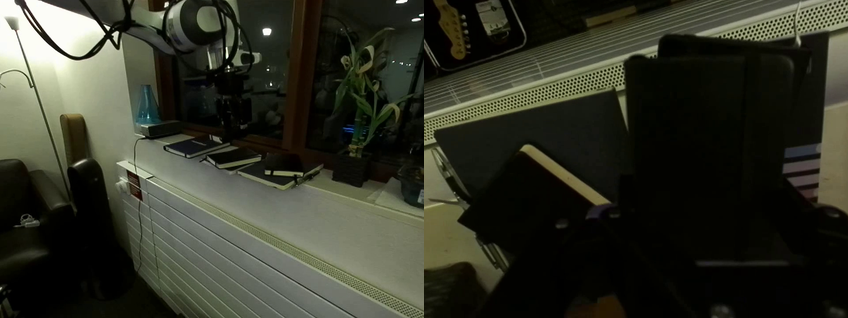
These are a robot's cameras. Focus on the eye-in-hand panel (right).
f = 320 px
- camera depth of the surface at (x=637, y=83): 12.8 centimeters
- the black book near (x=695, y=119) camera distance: 13.2 centimeters
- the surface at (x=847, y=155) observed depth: 25.3 centimeters
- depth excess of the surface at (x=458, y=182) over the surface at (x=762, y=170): 11.5 centimeters
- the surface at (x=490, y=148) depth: 24.5 centimeters
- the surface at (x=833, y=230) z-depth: 10.7 centimeters
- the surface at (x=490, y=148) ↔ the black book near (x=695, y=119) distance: 17.5 centimeters
